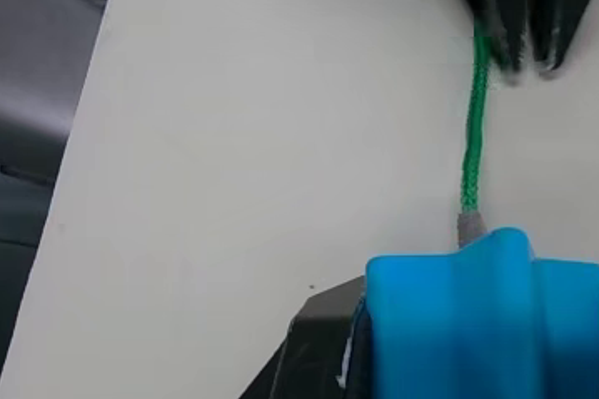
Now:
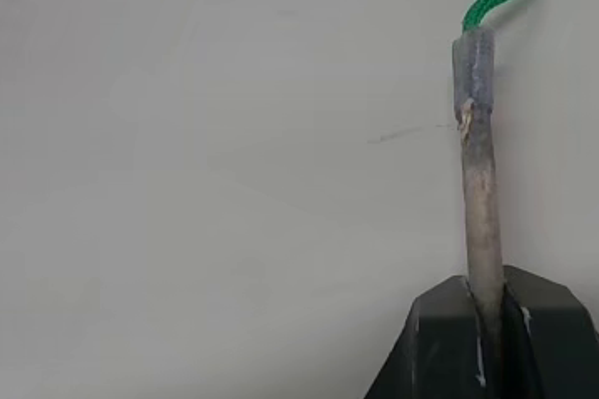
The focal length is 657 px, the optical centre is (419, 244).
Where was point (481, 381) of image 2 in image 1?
on the gripper
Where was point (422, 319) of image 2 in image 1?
on the gripper
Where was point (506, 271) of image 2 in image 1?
on the gripper
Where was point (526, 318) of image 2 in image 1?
on the gripper
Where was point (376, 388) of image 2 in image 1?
on the gripper
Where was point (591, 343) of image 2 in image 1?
on the gripper
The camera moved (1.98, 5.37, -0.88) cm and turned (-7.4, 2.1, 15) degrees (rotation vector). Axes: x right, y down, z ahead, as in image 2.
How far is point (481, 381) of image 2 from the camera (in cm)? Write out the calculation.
Same point in image 1: it moves with the camera, so can't triangulate
Depth ~ 6.8 cm
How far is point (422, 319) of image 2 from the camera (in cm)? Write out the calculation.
Same point in image 1: it moves with the camera, so can't triangulate
Depth ~ 7.6 cm
